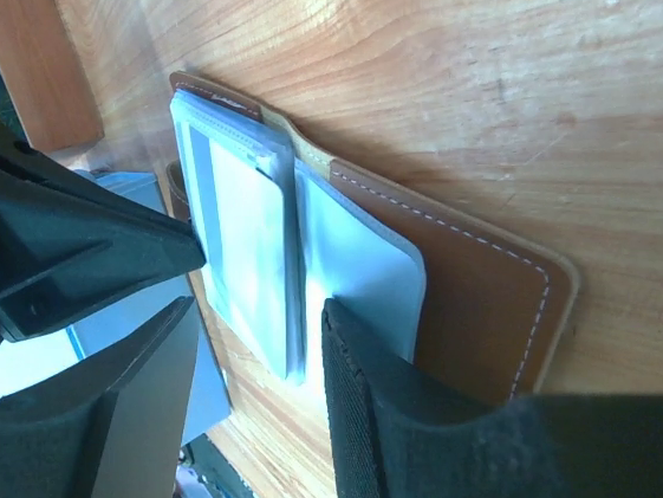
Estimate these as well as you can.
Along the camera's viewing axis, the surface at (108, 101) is 30.4 cm out.
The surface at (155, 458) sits 9.1 cm from the camera.
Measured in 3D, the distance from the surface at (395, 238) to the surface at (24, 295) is 15.7 cm.
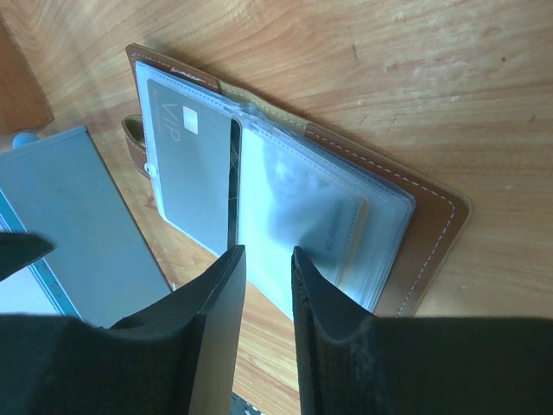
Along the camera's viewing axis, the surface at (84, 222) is 28.5 cm out.
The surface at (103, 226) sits 29.4 cm from the camera.
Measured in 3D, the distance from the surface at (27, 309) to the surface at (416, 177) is 89.9 cm.
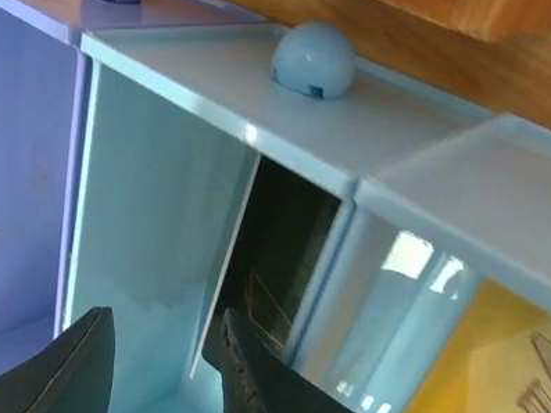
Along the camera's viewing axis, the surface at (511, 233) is 9.7 cm out.
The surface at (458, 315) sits 16.9 cm from the camera.
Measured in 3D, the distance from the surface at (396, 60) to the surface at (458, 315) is 7.2 cm.
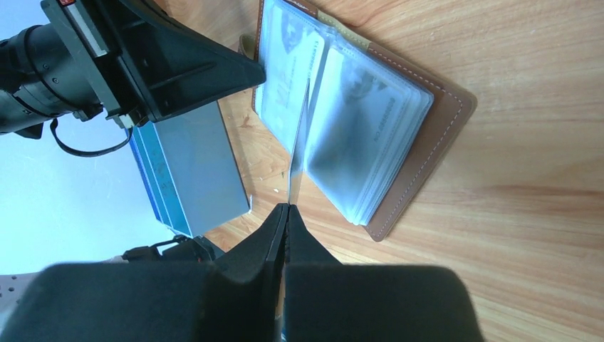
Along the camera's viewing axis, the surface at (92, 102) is 21.4 cm out.
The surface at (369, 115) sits 15.2 cm from the camera.
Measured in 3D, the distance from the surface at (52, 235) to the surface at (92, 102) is 70.5 cm.
